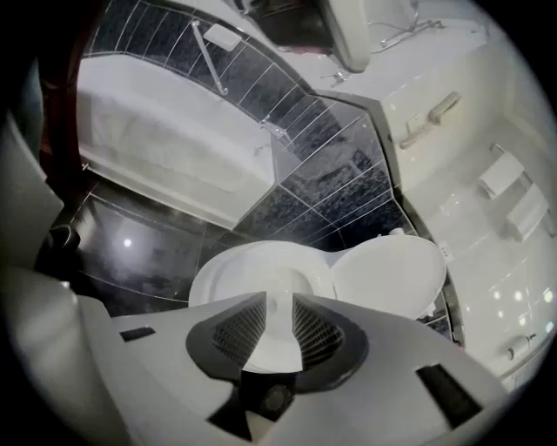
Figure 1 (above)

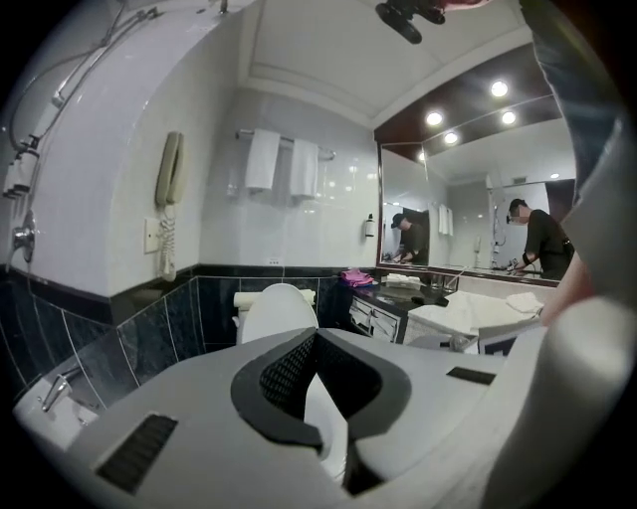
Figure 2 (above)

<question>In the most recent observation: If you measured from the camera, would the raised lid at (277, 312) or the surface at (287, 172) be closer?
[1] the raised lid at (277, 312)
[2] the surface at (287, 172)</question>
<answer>1</answer>
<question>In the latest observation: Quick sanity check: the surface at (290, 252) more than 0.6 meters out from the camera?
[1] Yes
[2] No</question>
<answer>1</answer>
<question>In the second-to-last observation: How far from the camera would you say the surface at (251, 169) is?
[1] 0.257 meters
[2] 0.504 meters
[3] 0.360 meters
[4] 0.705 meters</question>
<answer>2</answer>
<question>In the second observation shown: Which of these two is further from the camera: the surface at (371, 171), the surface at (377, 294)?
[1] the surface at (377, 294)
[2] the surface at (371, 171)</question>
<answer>2</answer>
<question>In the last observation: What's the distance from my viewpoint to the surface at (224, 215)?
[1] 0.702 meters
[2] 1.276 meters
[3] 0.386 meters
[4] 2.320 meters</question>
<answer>1</answer>
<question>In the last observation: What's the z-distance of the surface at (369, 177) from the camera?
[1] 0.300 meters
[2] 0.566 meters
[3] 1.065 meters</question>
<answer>3</answer>
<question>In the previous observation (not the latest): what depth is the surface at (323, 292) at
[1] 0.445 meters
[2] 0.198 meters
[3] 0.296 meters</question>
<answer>1</answer>
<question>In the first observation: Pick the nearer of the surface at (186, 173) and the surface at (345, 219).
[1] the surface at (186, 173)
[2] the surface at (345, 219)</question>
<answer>1</answer>
